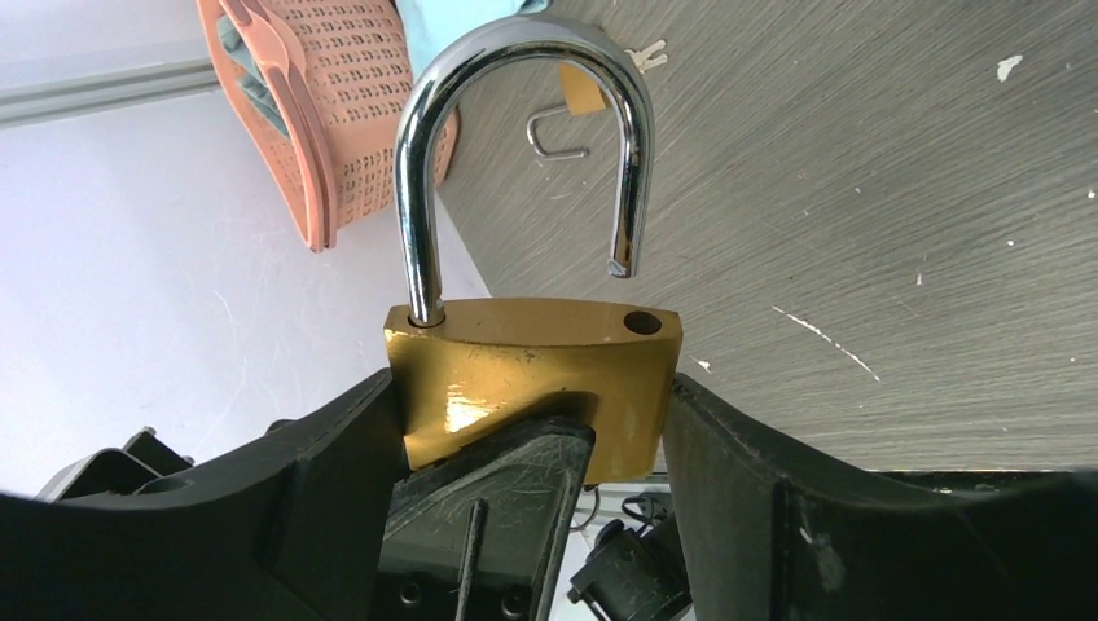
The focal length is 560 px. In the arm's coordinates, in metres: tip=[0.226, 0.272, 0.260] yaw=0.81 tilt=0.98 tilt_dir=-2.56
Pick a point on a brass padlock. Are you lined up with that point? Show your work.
Brass padlock: at (497, 359)
Going straight down, the gripper lands at: (530, 385)
Gap right in the picture ≈ 0.009 m (measured parallel to the ground, though from here the point appears left of the landing spot)
Gap up in the picture ≈ 0.025 m
Picture right, in the arm's axes = (cos(yaw), sin(yaw)) = (cos(0.81), sin(0.81)) = (0.689, 0.724)
Picture up, in the arm's axes = (-sin(yaw), cos(yaw)) = (-0.724, 0.689)
Move = gap right · picture right + gap up · picture up = 0.009 · (0.689, 0.724) + 0.025 · (-0.724, 0.689) = (-0.012, 0.024) m
New position = tip + move = (0.226, 0.272) + (-0.012, 0.024) = (0.214, 0.296) m
Distance to move = √((-0.012)² + 0.024²) = 0.027 m
Lined up (within 0.02 m)? 0.027 ≥ 0.02, so no
